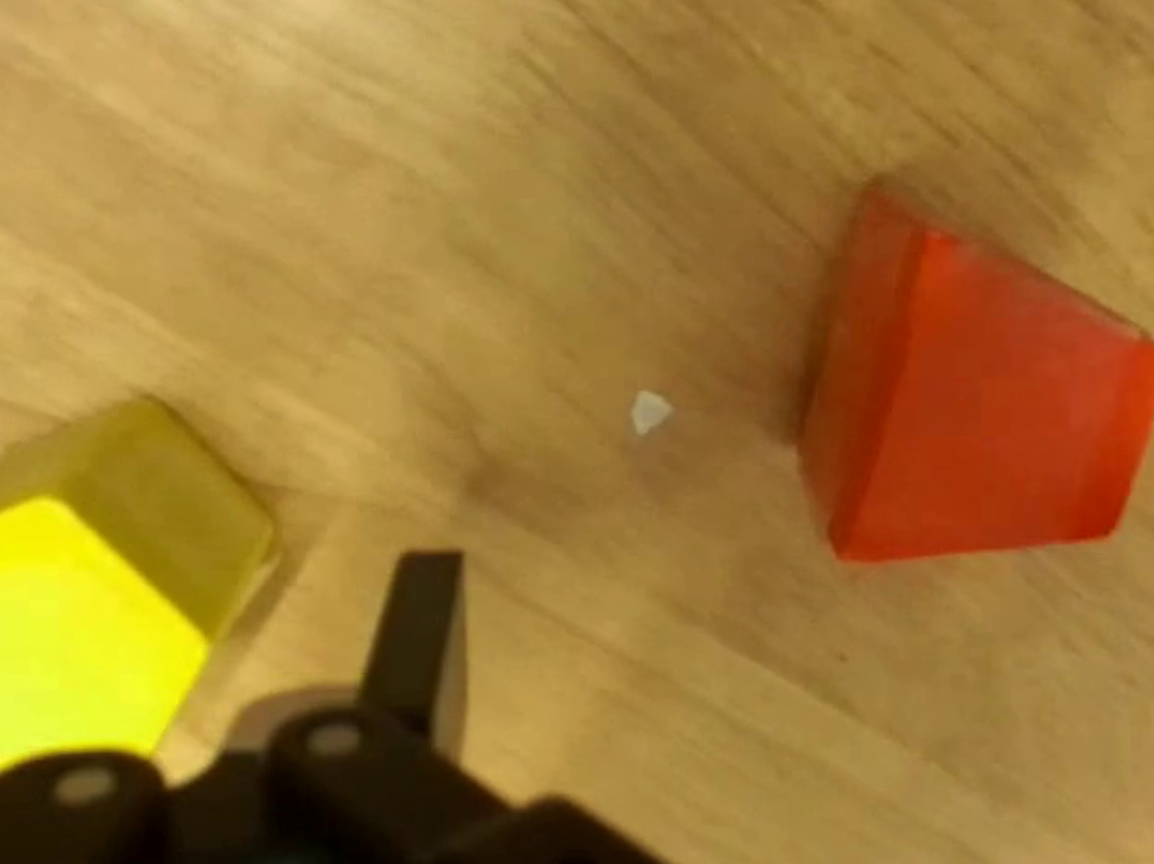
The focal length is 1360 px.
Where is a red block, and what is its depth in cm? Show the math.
Pixel: (987, 394)
Edge pixels: (926, 554), (1023, 263)
Span in the image = sqrt((1023 - 926)**2 + (554 - 263)**2) = 307 px
True span ~ 3.5 cm
Distance from the camera = focal length * true span / span in the image = 1360 * 3.5 / 307 = 15.5 cm
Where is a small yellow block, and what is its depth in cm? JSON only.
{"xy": [62, 586], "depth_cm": 15.7}
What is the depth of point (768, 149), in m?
0.18
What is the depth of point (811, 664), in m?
0.21
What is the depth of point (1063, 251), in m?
0.19
